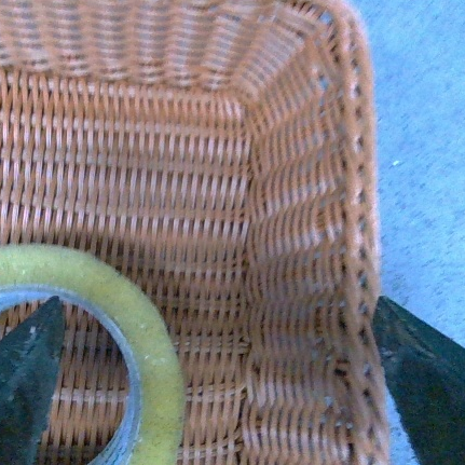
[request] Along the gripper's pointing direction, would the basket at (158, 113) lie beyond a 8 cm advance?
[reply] Yep.
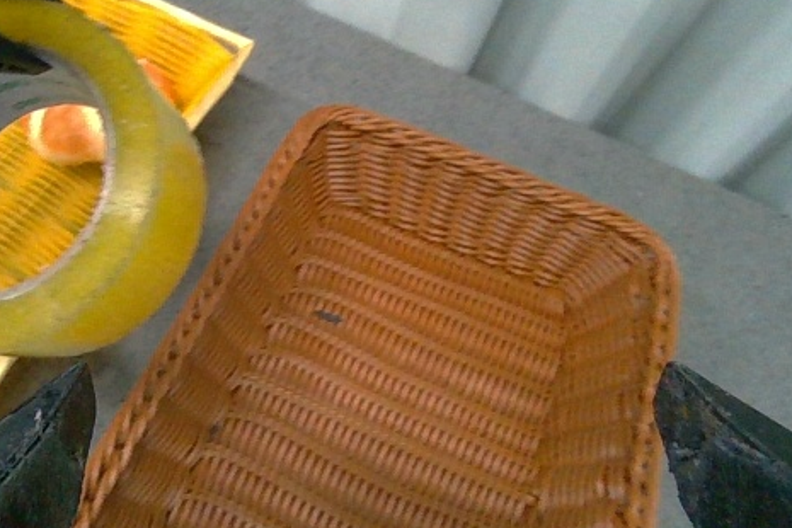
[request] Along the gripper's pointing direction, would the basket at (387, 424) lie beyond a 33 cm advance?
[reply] Nope.
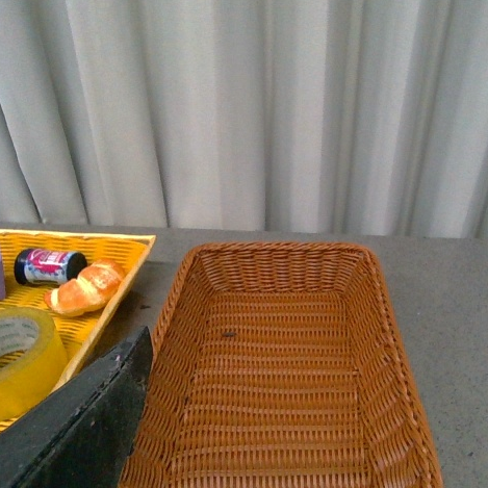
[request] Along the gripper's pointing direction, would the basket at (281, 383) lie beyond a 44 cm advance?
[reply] Nope.
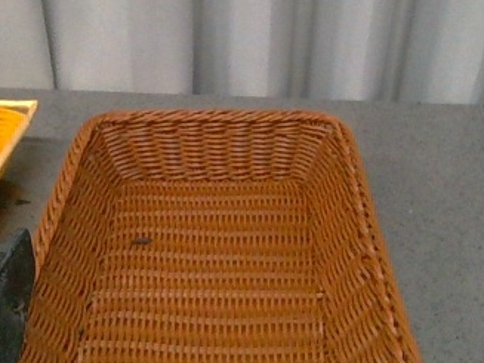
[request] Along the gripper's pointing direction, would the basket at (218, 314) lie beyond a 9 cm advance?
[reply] Yep.
